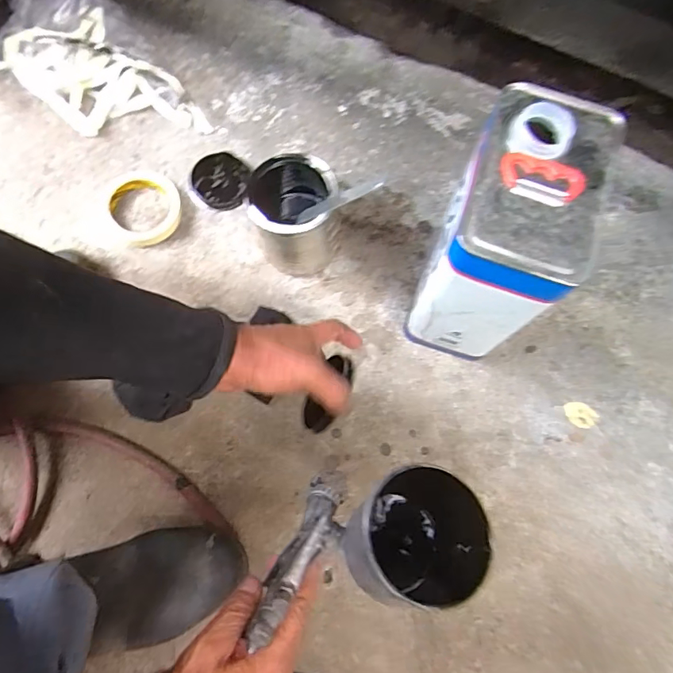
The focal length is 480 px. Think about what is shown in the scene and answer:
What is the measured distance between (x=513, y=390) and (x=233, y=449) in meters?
0.336

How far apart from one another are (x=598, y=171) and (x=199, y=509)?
1.652 ft

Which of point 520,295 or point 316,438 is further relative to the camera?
point 316,438

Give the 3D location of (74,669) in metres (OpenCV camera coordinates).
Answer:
(-0.172, 0.219, 0.318)

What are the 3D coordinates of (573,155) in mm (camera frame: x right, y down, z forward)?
(191, -145, 389)

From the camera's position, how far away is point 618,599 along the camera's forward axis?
0.508 meters

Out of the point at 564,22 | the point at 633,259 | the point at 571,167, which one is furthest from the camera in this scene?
the point at 564,22

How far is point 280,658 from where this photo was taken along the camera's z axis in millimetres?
306

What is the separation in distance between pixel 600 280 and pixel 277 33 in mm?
578

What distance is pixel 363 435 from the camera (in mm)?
560

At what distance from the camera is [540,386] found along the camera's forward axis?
57.9 cm

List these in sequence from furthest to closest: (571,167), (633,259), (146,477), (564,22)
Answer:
(564,22)
(633,259)
(146,477)
(571,167)

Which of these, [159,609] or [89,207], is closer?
[159,609]

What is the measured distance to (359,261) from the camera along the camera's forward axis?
62.2cm

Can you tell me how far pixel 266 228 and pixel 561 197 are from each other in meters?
0.287

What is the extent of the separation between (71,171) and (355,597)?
0.634 metres

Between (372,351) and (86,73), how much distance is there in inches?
20.72

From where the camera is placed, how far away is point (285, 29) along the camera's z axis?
71.8 centimetres

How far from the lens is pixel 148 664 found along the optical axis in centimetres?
48.0

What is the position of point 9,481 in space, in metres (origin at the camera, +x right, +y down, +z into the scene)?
(-0.361, 0.160, 0.534)

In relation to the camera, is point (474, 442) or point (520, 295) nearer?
point (520, 295)

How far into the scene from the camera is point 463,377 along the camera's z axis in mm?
581

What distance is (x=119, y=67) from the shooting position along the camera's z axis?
0.635 m
